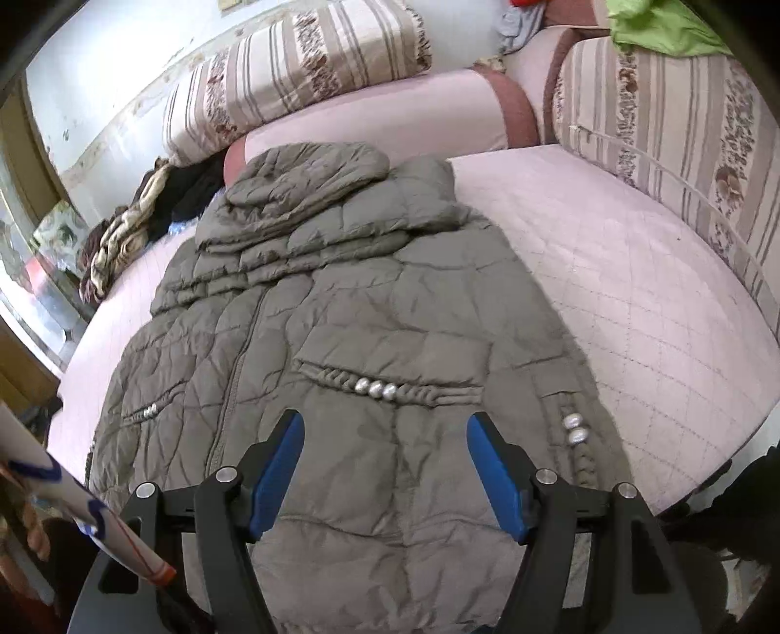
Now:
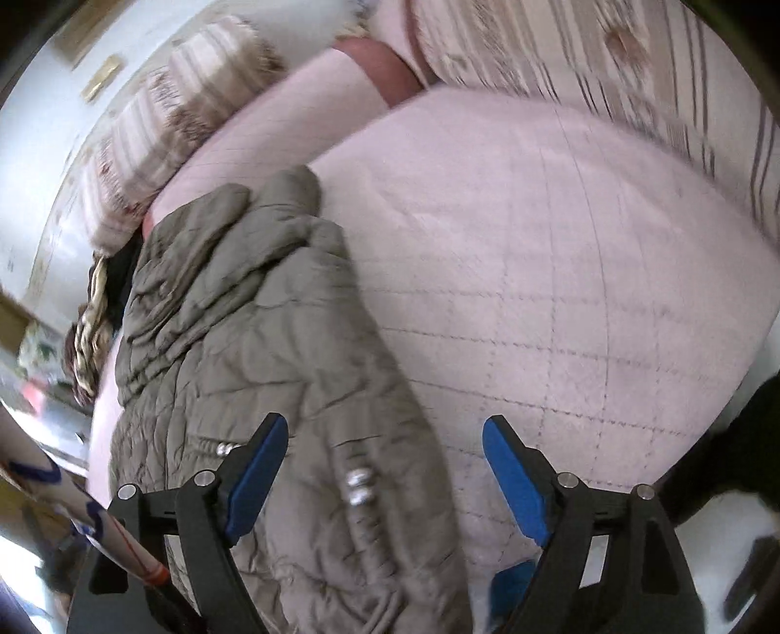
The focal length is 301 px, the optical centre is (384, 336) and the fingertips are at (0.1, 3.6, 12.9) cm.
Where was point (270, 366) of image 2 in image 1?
[442, 317]
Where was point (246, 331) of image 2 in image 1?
[398, 279]
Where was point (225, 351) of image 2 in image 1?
[369, 289]
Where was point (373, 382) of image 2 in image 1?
[572, 354]
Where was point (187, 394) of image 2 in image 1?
[291, 319]
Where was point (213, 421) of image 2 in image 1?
[360, 351]
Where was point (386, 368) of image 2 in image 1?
[578, 347]
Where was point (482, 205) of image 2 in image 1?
[609, 261]
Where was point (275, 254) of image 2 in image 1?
[431, 225]
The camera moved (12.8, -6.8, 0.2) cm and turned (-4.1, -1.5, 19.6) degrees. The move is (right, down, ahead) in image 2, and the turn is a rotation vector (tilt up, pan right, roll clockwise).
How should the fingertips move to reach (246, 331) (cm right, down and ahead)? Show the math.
Match in image 1: (398, 279)
Lens distortion: too large to triangulate
Depth ≈ 26.2 cm
Right of the camera ≈ -13.0 cm
Down from the camera ≈ -0.5 cm
From the fingertips = (right, down, depth) - fingertips = (-13.0, -0.5, 26.2) - (0.1, 3.6, 12.9) = (-13.1, -4.1, 13.3) cm
Would the fingertips close on that exact spot? no
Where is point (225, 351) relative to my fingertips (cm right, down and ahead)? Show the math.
Match in image 1: (369, 289)
Lens distortion: too large to triangulate
Depth ≈ 26.2 cm
Right of the camera ≈ -15.4 cm
Down from the camera ≈ 1.5 cm
From the fingertips = (right, down, depth) - fingertips = (-15.4, 1.5, 26.2) - (0.1, 3.6, 12.9) = (-15.5, -2.1, 13.3) cm
Would the fingertips close on that exact spot? no
